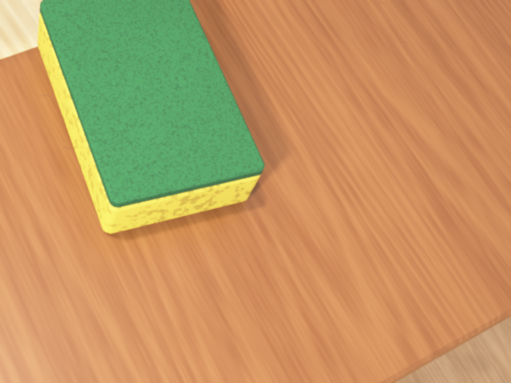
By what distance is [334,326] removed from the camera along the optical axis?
1.178 feet

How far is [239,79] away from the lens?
415 millimetres

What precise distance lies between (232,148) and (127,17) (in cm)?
8.3

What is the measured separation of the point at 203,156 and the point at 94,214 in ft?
0.18

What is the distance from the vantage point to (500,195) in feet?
1.39

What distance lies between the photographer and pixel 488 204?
1.376ft

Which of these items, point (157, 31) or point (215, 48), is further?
point (215, 48)

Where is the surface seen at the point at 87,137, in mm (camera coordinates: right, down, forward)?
(-72, -23, 338)

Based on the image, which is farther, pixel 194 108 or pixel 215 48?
pixel 215 48

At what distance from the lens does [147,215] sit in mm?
347

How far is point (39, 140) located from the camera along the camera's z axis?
36.5 cm

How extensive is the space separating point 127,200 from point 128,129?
1.37 inches

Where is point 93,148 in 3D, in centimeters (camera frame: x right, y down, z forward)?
(-6.8, -1.8, 33.5)

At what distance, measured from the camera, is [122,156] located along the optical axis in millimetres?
336

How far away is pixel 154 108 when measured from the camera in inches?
13.89

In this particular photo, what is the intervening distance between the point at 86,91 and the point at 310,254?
12.7cm

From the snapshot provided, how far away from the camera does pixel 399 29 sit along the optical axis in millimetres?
467

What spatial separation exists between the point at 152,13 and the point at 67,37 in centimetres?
4.5

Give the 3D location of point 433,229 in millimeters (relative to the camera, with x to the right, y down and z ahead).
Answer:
(90, 19, 401)

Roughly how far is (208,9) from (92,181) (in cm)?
13.6
